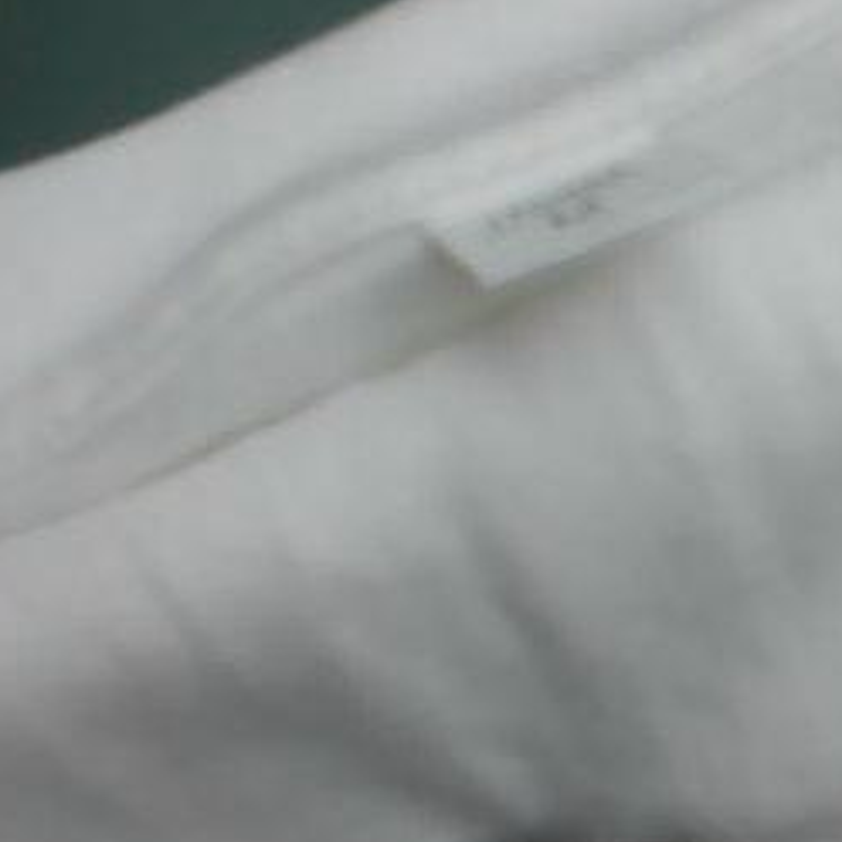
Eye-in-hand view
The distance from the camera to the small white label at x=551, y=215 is 118 mm.
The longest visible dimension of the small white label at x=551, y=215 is 20 mm.
